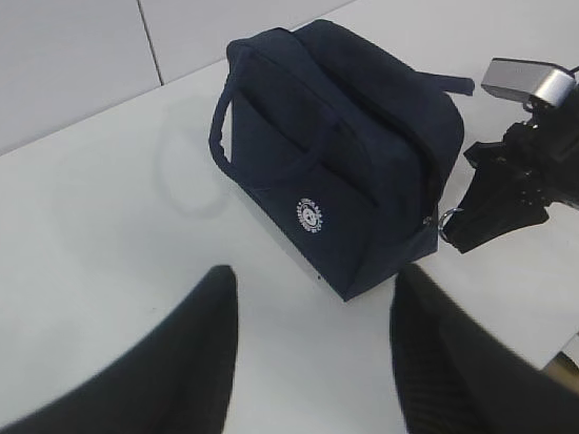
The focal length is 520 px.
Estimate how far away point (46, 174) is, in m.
0.617
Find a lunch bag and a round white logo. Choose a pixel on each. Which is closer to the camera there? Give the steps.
Lunch bag: at (336, 155), depth ~ 41.3 cm
Round white logo: at (310, 214), depth ~ 47.5 cm
Depths: 41.3 < 47.5
Closer to the camera: lunch bag
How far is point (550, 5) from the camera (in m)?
0.857
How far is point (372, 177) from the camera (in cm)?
40.1
